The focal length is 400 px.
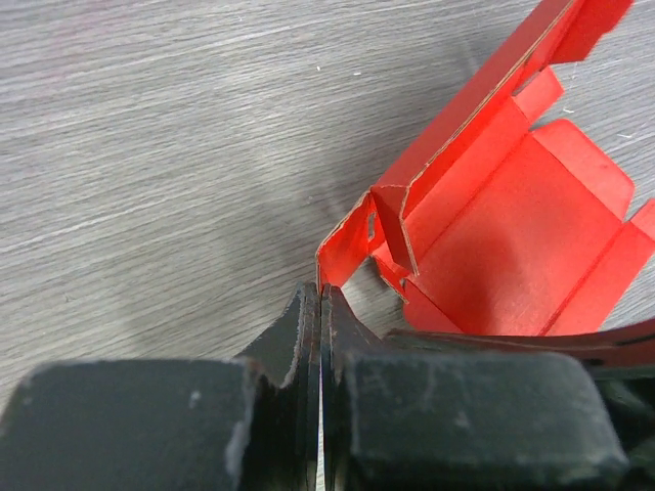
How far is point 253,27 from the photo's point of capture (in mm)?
205

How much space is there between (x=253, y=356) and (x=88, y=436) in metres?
0.053

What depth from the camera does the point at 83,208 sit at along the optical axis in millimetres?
179

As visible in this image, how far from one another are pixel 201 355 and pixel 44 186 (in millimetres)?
102

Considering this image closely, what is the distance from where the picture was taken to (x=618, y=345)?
0.423 feet

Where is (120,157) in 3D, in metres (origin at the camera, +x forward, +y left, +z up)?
(0.184, 0.096, 0.042)

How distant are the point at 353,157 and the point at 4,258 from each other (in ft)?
0.547

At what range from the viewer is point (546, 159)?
239 millimetres

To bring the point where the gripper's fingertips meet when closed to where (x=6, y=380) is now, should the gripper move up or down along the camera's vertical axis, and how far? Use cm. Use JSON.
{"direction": "down", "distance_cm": 3.7}

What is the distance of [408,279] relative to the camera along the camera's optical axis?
215mm

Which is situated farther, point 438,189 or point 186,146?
point 438,189

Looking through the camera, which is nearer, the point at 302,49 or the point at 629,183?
the point at 302,49

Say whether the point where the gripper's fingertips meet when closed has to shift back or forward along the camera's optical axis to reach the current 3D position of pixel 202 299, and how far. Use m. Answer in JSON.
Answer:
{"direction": "forward", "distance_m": 0.040}

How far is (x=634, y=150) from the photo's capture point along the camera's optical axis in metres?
0.267

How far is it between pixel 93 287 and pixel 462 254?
186 mm

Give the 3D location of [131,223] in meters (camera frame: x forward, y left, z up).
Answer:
(0.183, 0.090, 0.011)

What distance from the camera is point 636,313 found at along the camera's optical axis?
25.7cm

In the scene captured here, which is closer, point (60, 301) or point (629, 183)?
point (60, 301)

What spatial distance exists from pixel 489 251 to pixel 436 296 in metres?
0.042

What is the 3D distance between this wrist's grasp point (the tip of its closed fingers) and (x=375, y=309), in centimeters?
7.0

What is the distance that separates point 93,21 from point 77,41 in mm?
12

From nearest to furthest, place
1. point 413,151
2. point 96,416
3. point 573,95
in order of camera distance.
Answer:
1. point 96,416
2. point 413,151
3. point 573,95

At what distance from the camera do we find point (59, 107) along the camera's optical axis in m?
0.179

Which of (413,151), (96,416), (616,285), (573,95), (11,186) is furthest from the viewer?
(573,95)

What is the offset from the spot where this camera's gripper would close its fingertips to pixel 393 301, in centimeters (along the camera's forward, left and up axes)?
(6.5, -3.8, -1.0)

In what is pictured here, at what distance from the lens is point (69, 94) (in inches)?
7.10

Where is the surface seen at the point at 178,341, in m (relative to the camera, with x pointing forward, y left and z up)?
(0.185, 0.069, -0.043)
